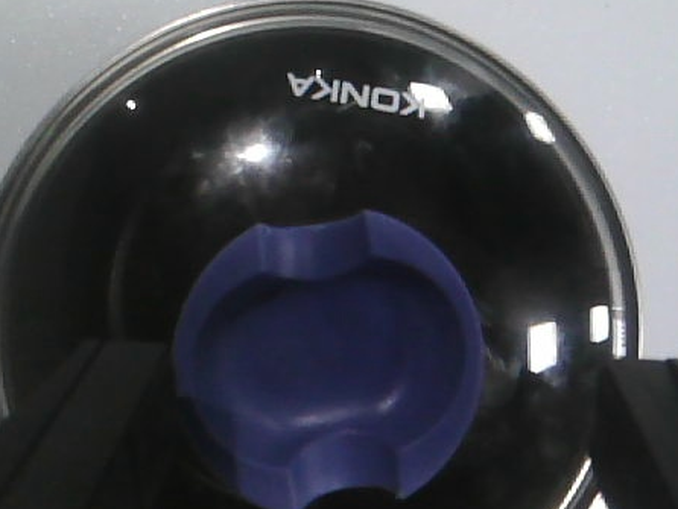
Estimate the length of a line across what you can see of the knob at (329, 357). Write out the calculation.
Actual size: about 5.3 cm
Opposite edges: (306, 227), (353, 487)
Size in the image = sqrt((353 - 306)^2 + (487 - 227)^2) = 264 px
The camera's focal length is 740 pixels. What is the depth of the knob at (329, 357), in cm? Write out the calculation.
Depth = focal length * actual size / size in the image = 740 * 5.3 / 264 = 14.9 cm
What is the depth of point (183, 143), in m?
0.189
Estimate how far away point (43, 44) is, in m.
0.277
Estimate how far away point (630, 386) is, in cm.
10.2
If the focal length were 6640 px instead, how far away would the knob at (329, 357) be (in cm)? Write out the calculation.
Depth = focal length * actual size / size in the image = 6640 * 5.3 / 264 = 133.3 cm
